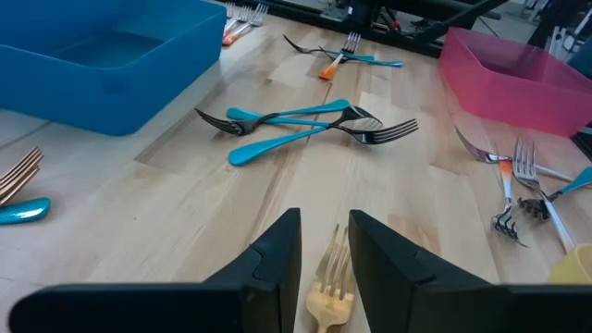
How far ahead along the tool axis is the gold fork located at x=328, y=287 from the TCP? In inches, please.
Approx. 2.4in.
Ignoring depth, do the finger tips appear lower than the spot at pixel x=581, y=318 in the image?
No.
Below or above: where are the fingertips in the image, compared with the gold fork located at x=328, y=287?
Above.
